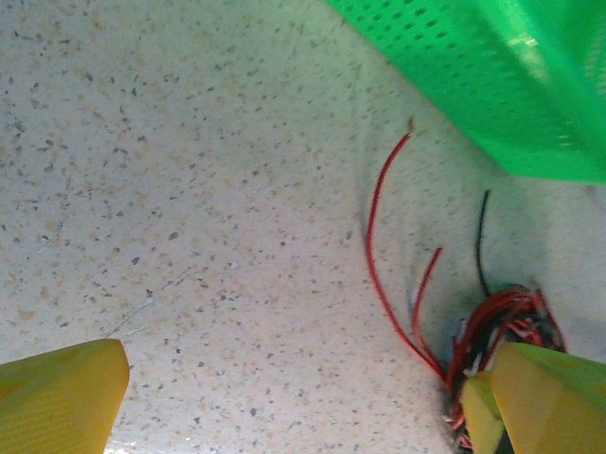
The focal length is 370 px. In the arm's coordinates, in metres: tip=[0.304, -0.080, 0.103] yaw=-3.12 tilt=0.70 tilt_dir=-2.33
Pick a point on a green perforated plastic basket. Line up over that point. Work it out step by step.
Green perforated plastic basket: at (512, 68)
Spot straight below the gripper: (210, 300)
Gap right in the picture: about 0.108 m
Gap up in the picture: about 0.103 m
Picture right, in the arm's axes = (cos(yaw), sin(yaw)) = (cos(-3.12), sin(-3.12)) = (-1.000, -0.022)
Picture up, in the arm's axes = (-sin(yaw), cos(yaw)) = (0.022, -1.000)
Move = gap right * picture right + gap up * picture up = 0.108 * (-1.000, -0.022) + 0.103 * (0.022, -1.000) = (-0.106, -0.105) m
Target = tip + move = (0.304, -0.080) + (-0.106, -0.105) = (0.198, -0.185) m
Length of the move = sqrt((-0.106)^2 + (-0.105)^2) = 0.149 m
Lined up before the move (within 0.02 m)? 0.149 >= 0.02, so no
